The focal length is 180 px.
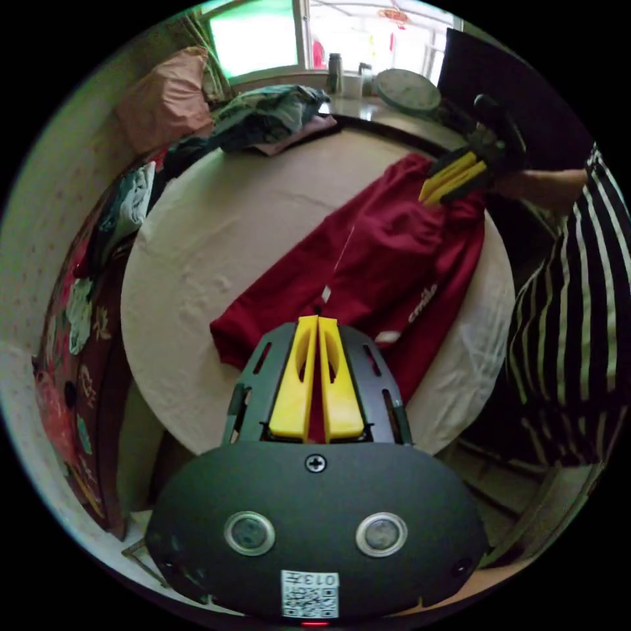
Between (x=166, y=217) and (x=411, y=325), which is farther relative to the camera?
(x=166, y=217)

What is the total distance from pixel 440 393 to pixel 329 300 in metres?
0.214

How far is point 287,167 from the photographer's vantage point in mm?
349

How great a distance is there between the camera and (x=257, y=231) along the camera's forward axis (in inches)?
11.71

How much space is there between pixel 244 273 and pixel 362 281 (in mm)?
184

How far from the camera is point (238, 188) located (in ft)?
1.098

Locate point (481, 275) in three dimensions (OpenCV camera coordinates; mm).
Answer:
(317, -85, 268)

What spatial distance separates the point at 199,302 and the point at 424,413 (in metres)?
0.387

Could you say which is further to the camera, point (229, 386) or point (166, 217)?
point (166, 217)

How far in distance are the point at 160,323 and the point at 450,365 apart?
0.491 meters

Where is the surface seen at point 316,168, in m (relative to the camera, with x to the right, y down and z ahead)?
(-0.005, -0.351, 0.345)

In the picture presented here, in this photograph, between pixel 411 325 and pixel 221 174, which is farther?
pixel 221 174

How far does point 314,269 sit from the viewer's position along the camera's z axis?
0.882 ft

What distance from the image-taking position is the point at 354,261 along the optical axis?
260 mm

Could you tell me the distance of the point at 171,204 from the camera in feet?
1.127

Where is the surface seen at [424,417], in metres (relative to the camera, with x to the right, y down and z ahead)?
(0.152, 0.139, 0.216)

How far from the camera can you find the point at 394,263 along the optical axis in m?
0.249

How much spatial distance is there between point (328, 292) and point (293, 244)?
0.107 m

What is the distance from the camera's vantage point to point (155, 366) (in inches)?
9.45

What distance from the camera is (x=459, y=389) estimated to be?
0.220m

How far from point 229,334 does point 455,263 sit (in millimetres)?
377
